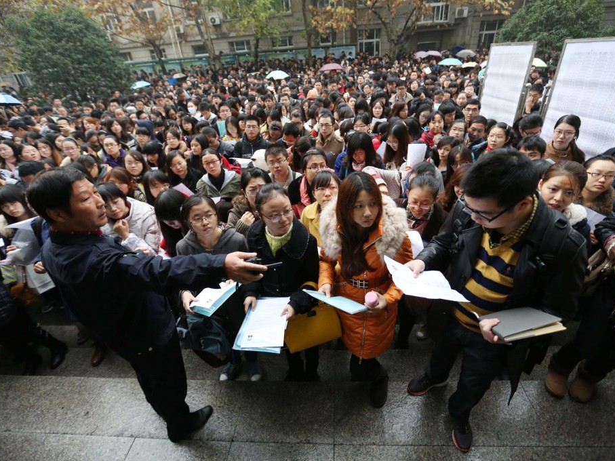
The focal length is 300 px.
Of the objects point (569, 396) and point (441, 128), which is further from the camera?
point (441, 128)

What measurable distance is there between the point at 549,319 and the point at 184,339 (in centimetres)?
259

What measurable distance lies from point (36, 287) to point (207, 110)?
6534 millimetres

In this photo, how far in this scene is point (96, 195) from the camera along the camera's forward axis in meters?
1.78

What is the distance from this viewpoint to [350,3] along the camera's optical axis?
2052 centimetres

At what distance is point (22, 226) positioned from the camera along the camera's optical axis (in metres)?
3.18

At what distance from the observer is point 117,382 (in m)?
2.88

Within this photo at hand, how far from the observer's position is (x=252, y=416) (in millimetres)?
2414

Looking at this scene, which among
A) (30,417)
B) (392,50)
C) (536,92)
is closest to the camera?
(30,417)

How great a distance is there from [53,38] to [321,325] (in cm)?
1940

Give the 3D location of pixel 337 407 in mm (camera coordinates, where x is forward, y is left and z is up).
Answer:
(2375, -239, -1395)

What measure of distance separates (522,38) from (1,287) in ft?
78.6

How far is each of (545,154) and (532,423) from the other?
10.8ft

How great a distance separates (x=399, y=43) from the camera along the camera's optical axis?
21107 millimetres

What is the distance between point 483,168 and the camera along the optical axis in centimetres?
146

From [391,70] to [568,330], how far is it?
51.2 feet

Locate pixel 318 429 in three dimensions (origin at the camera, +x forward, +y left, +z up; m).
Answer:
(2.26, -0.08, -1.49)

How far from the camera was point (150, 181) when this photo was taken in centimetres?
376

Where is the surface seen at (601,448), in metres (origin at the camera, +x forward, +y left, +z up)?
(1.98, -1.99, -1.48)

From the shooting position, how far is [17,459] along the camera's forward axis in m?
2.38

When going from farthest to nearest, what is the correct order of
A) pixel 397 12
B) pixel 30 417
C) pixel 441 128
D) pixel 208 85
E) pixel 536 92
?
pixel 397 12
pixel 208 85
pixel 536 92
pixel 441 128
pixel 30 417

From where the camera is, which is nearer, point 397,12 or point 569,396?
point 569,396

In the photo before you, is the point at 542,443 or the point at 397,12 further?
the point at 397,12
